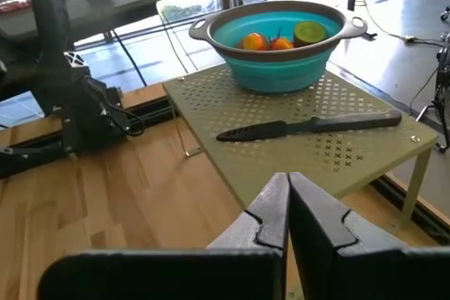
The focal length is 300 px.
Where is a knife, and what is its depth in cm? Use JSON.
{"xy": [271, 130], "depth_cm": 36.0}
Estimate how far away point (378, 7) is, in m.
3.75
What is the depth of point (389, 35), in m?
3.07
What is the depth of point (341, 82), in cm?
44.1
